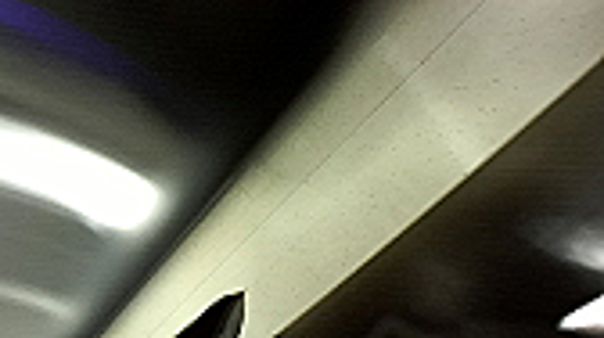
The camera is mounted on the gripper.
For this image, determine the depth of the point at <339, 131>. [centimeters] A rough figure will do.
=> 81 cm
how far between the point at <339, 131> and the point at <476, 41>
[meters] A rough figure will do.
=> 0.35 m
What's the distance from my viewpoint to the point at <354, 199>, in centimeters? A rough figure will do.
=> 81 cm
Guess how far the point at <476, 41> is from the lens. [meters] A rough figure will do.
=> 0.69 m
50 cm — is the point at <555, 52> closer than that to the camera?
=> Nope
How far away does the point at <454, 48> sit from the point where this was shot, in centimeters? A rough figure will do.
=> 70 cm
